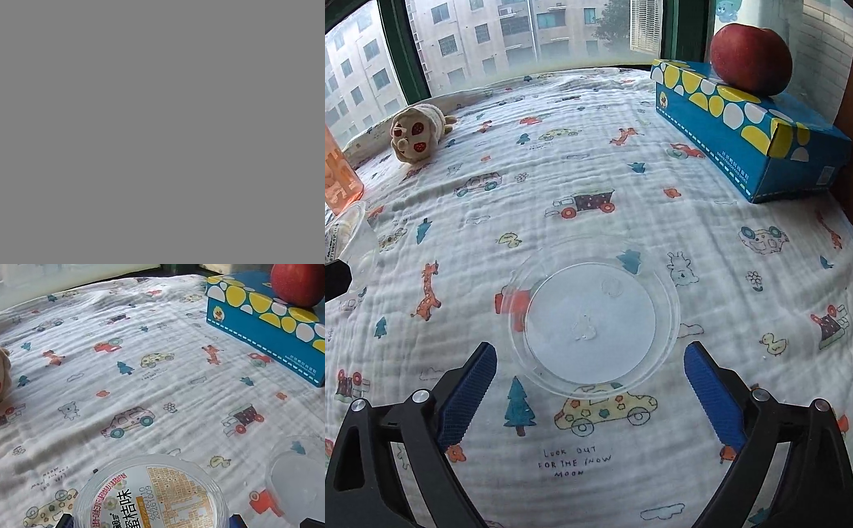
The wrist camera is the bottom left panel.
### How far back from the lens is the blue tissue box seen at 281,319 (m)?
Roughly 0.328 m.

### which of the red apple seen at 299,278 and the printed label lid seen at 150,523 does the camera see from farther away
The more distant is the red apple.

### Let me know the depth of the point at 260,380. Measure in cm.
32.7 cm from the camera.

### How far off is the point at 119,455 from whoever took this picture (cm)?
Estimated at 22.7 cm.

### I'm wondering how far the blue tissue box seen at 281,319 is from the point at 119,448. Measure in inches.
About 10.5 in apart.

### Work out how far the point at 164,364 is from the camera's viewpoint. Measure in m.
The camera is 0.341 m from the point at 164,364.

